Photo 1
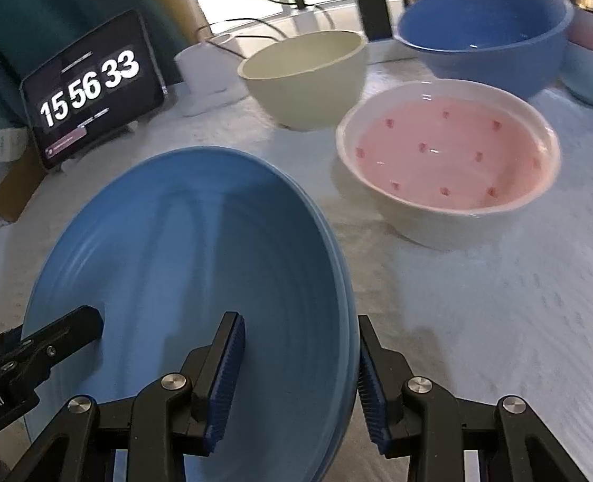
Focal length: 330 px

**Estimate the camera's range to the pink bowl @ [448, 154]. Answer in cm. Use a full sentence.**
The z-distance from the camera to the pink bowl @ [448, 154] is 19.8cm.

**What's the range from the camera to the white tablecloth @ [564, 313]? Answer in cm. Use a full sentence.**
The estimated depth of the white tablecloth @ [564, 313] from the camera is 12.2cm.

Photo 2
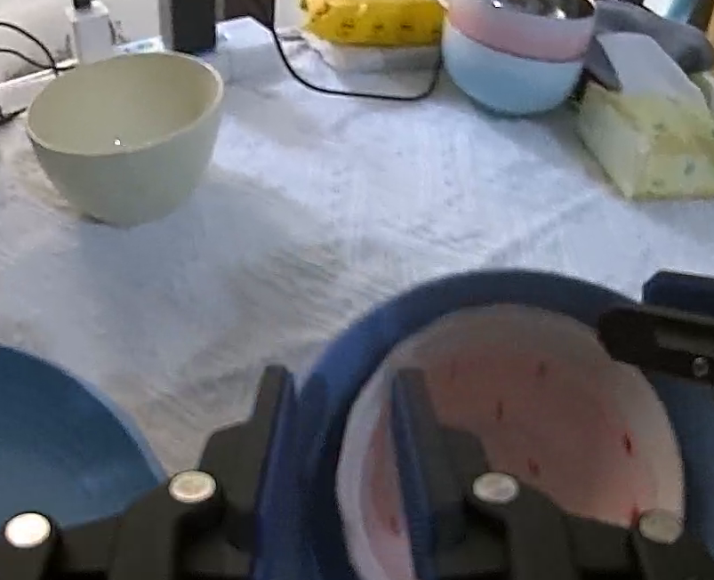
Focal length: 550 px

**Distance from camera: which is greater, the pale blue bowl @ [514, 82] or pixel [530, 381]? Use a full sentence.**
Ranking the pale blue bowl @ [514, 82] and pixel [530, 381] by depth, the farther comes out as the pale blue bowl @ [514, 82].

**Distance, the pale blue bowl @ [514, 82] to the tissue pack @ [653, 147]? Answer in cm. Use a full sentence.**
The pale blue bowl @ [514, 82] and the tissue pack @ [653, 147] are 11.4cm apart.

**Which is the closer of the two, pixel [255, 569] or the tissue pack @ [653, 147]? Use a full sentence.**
Of pixel [255, 569] and the tissue pack @ [653, 147], the shallower in depth is pixel [255, 569].

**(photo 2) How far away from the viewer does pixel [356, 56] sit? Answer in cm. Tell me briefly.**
From the lens, pixel [356, 56] is about 43.3cm away.

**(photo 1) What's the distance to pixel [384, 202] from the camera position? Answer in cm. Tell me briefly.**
The distance from the camera to pixel [384, 202] is 13.8cm.

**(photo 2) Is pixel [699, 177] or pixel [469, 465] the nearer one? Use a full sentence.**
Between pixel [699, 177] and pixel [469, 465], the one closer to the camera is pixel [469, 465].

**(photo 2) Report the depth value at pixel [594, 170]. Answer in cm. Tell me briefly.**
The photo places pixel [594, 170] at a depth of 38.4cm.

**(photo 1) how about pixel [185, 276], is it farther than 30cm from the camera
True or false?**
False.

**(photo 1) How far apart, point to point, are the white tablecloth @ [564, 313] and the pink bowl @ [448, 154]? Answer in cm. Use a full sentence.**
The pink bowl @ [448, 154] lies at a distance from the white tablecloth @ [564, 313] of about 12.8cm.

